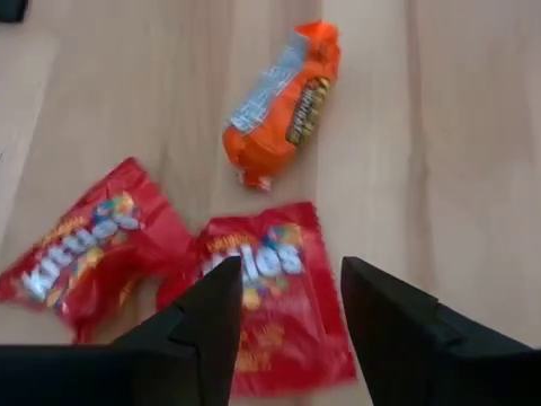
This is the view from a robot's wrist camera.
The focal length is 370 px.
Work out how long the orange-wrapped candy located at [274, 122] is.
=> about 73 mm
